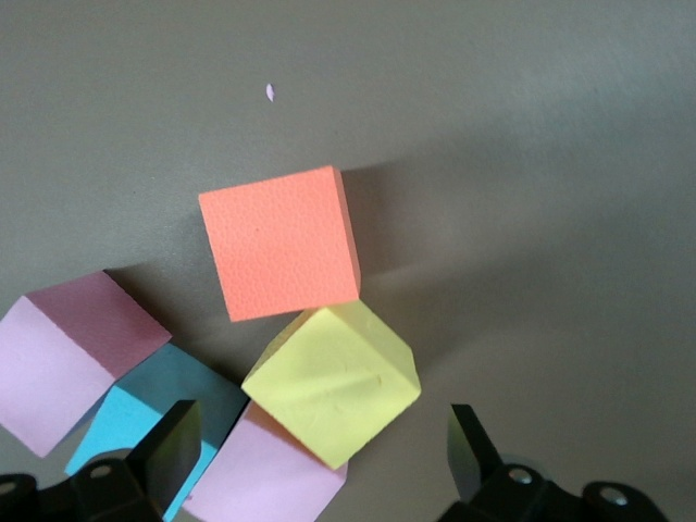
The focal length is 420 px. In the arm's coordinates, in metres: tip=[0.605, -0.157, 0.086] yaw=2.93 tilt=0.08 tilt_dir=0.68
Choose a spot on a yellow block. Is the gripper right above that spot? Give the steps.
Yellow block: pixel (334, 377)
Going straight down, the gripper lands at: (333, 388)
Offset right in the image ≈ 0.001 m
Offset up in the image ≈ 0.005 m
Image right, in the arm's axes = (cos(yaw), sin(yaw)) = (cos(2.93), sin(2.93)) = (-0.978, 0.210)
Image up, in the arm's axes = (-sin(yaw), cos(yaw)) = (-0.210, -0.978)
Move = offset right × image right + offset up × image up = 0.001 × (-0.978, 0.210) + 0.005 × (-0.210, -0.978) = (-0.002, -0.005) m
New position = tip + move = (0.605, -0.157) + (-0.002, -0.005) = (0.603, -0.162) m
Distance to move = √((-0.002)² + (-0.005)²) = 0.005 m
Lined up (within 0.02 m)? 0.005 < 0.02, so yes
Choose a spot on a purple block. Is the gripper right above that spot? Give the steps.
Purple block: pixel (73, 336)
Going straight down, the gripper lands at: (333, 388)
Offset right in the image ≈ -0.127 m
Offset up in the image ≈ 0.024 m
Image right, in the arm's axes = (cos(yaw), sin(yaw)) = (cos(2.93), sin(2.93)) = (-0.978, 0.210)
Image up, in the arm's axes = (-sin(yaw), cos(yaw)) = (-0.210, -0.978)
Move = offset right × image right + offset up × image up = -0.127 × (-0.978, 0.210) + 0.024 × (-0.210, -0.978) = (0.119, -0.050) m
New position = tip + move = (0.605, -0.157) + (0.119, -0.050) = (0.724, -0.207) m
Distance to move = √(0.119² + (-0.050)²) = 0.129 m
Lined up (within 0.02 m)? 0.129 ≥ 0.02, so no
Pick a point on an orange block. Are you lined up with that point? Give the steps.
Orange block: pixel (278, 233)
Going straight down, the gripper lands at: (333, 388)
Offset right in the image ≈ -0.021 m
Offset up in the image ≈ 0.073 m
Image right, in the arm's axes = (cos(yaw), sin(yaw)) = (cos(2.93), sin(2.93)) = (-0.978, 0.210)
Image up, in the arm's axes = (-sin(yaw), cos(yaw)) = (-0.210, -0.978)
Move = offset right × image right + offset up × image up = -0.021 × (-0.978, 0.210) + 0.073 × (-0.210, -0.978) = (0.005, -0.076) m
New position = tip + move = (0.605, -0.157) + (0.005, -0.076) = (0.610, -0.233) m
Distance to move = √(0.005² + (-0.076)²) = 0.076 m
Lined up (within 0.02 m)? 0.076 ≥ 0.02, so no
